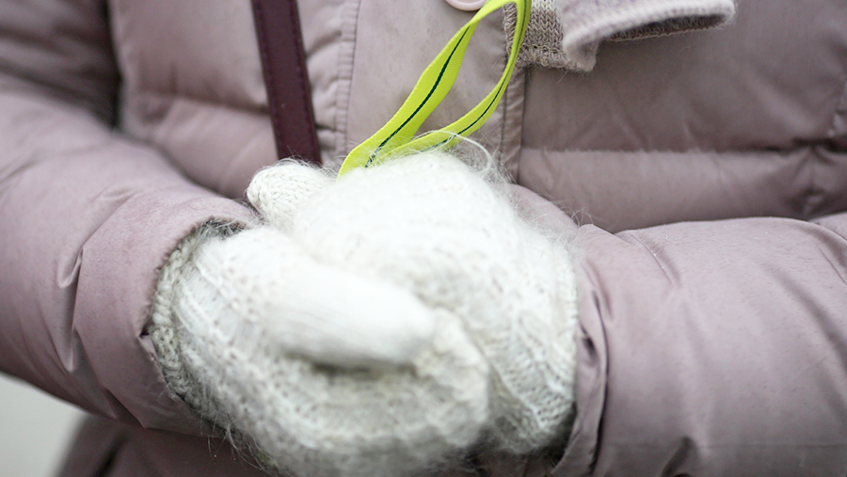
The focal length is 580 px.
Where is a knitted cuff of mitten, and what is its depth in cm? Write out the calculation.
Pixel: (173, 326)
Opposite edges: (179, 396), (184, 238)
Span in the image = √((184 − 179)² + (396 − 238)²) = 158 px
Real span ≈ 8.0 cm
Distance = focal length × real span / span in the image = 580 × 8.0 / 158 = 29.4 cm
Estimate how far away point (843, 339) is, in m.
0.264
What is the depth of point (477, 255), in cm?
24.6
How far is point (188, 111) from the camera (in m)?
0.416
